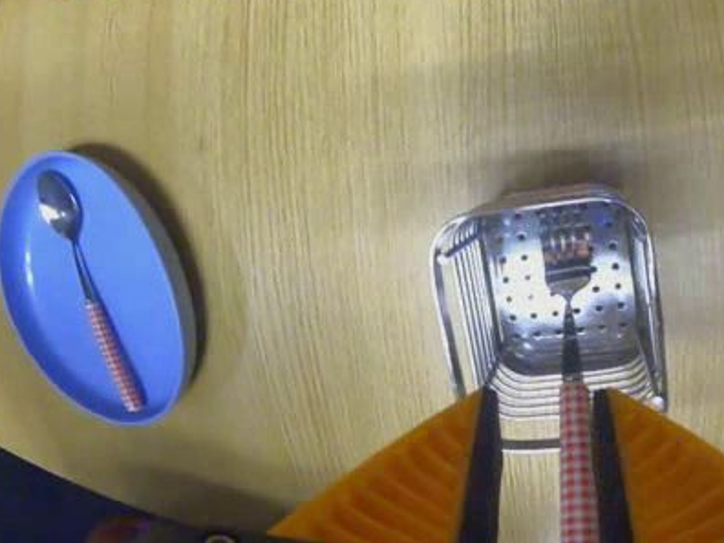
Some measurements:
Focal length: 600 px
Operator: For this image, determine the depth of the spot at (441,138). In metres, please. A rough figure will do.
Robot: 0.30
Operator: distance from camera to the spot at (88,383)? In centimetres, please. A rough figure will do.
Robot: 45
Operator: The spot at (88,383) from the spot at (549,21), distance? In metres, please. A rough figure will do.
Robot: 0.44
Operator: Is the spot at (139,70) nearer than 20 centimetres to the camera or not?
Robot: no
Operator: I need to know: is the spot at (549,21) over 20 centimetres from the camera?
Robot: yes
